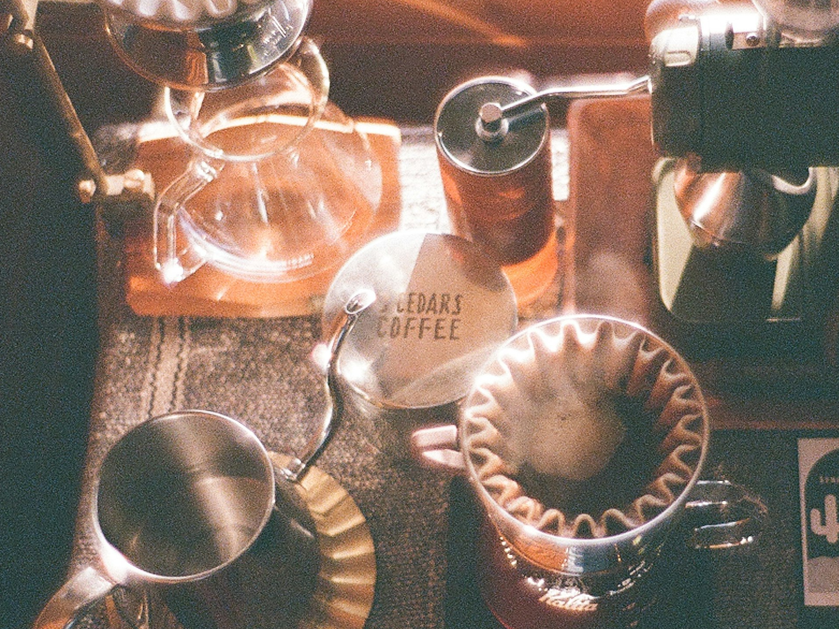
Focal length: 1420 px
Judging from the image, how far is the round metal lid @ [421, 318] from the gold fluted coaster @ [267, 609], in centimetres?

17.1 centimetres

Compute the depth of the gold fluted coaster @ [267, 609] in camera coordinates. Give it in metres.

0.730 metres

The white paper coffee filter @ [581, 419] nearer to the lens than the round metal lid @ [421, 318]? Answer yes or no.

Yes

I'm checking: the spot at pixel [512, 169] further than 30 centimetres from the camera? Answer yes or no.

Yes

